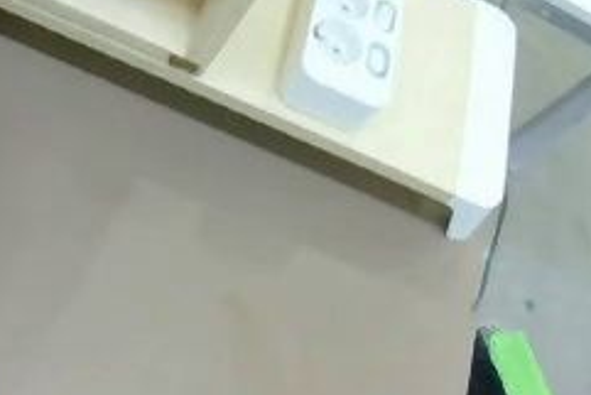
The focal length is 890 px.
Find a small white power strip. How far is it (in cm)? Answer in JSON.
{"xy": [342, 62], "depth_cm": 60.1}
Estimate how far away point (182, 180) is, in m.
0.62
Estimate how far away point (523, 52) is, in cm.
213.5
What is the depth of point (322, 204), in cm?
65.0
